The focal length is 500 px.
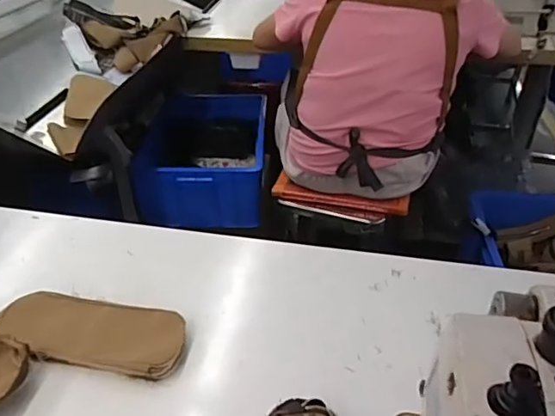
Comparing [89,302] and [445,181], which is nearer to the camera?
[89,302]

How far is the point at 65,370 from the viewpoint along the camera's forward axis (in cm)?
45.4

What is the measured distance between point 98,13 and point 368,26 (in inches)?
30.08

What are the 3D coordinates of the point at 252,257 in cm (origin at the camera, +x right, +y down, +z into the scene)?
(-2.9, 5.8, 58.4)

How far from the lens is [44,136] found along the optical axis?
3.273 ft

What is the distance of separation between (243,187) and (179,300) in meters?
0.78

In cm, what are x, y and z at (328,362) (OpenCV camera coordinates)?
(4.9, 14.9, 48.4)

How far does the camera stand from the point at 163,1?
1623mm

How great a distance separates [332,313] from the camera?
530 millimetres

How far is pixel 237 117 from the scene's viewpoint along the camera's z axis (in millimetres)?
1548

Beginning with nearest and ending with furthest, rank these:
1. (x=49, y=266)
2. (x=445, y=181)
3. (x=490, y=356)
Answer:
(x=490, y=356), (x=49, y=266), (x=445, y=181)

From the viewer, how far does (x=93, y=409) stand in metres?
0.44

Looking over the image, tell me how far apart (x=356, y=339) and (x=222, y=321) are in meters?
0.14

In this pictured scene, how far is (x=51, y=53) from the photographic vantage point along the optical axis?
1.21 m

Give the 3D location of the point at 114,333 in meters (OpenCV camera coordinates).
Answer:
(-0.160, 0.123, 0.481)

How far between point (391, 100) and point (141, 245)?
0.62m

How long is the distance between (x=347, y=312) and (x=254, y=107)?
1108mm

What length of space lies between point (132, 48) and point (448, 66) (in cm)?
77.3

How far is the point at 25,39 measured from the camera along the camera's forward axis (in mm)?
1191

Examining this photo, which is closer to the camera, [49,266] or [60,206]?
[49,266]

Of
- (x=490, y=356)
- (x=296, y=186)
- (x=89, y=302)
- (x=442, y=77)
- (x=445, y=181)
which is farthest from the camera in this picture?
(x=445, y=181)

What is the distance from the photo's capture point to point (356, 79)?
40.25 inches

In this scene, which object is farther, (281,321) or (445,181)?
(445,181)
